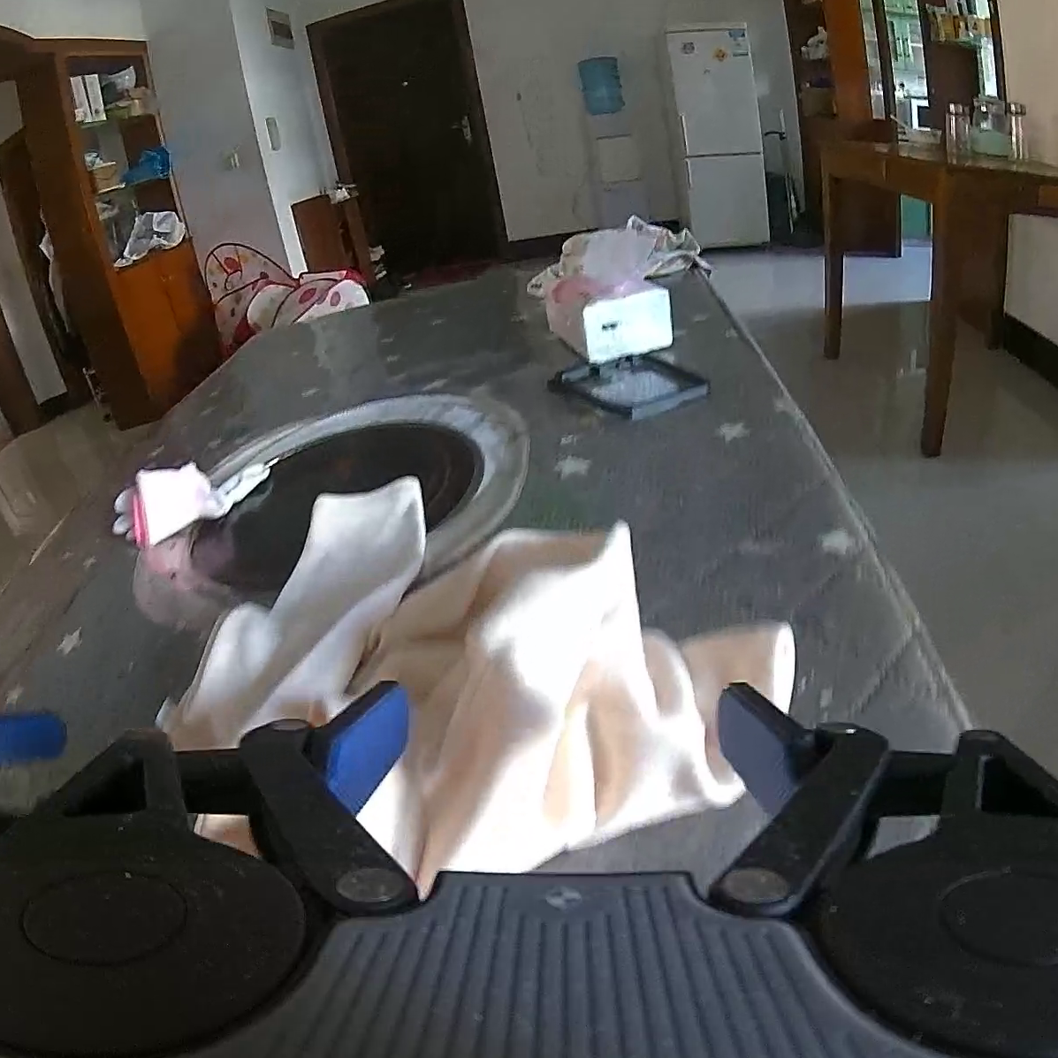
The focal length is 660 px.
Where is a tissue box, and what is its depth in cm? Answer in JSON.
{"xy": [629, 323], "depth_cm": 56.8}
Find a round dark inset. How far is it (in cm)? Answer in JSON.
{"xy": [251, 550], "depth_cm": 42.7}
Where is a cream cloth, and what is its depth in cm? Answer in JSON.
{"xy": [560, 726], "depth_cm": 19.4}
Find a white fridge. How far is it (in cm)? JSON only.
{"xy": [712, 67], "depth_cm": 302.5}
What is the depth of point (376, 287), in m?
3.893
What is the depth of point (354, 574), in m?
0.380
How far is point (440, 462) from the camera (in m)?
0.481
